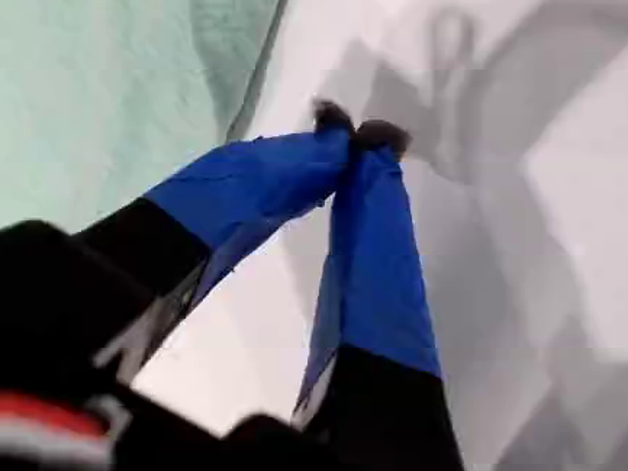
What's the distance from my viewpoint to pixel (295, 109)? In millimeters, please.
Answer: about 180 mm
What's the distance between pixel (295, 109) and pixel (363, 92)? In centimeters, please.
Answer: about 2.1 cm
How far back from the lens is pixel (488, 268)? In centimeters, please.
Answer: about 16.0 cm
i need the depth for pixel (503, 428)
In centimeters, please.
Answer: about 16.8 cm
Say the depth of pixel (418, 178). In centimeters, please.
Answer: about 16.5 cm
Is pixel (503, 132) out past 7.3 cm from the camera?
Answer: yes
